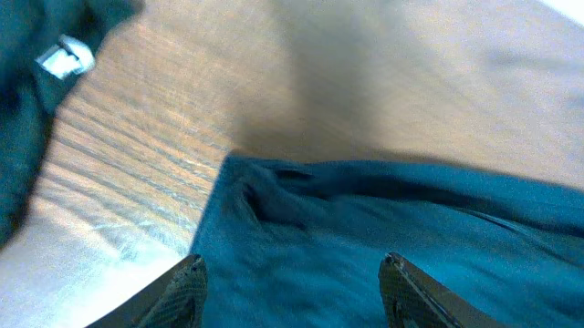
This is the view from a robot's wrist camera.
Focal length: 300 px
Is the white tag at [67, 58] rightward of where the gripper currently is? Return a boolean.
False
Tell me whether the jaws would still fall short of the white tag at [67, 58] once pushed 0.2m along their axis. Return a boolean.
False
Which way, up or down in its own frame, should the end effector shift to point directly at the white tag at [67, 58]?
Up
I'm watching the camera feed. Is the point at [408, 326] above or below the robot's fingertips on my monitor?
Below
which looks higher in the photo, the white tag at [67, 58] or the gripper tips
The white tag at [67, 58]
